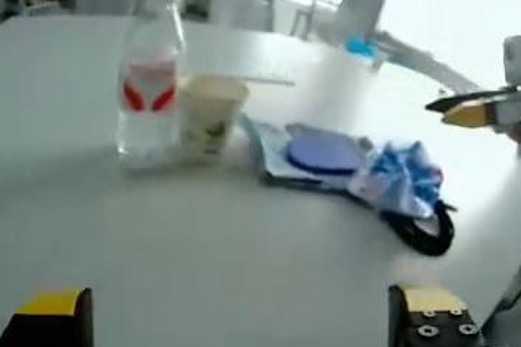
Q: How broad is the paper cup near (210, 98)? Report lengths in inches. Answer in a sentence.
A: To fit around the paper cup near (210, 98), the fingers should spread 2.1 in.
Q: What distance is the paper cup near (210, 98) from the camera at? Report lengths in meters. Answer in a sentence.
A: The camera sees the paper cup near (210, 98) at a depth of 0.282 m.
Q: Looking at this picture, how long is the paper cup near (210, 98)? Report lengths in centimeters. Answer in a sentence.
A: The longest side of the paper cup near (210, 98) is approximately 9.1 cm.
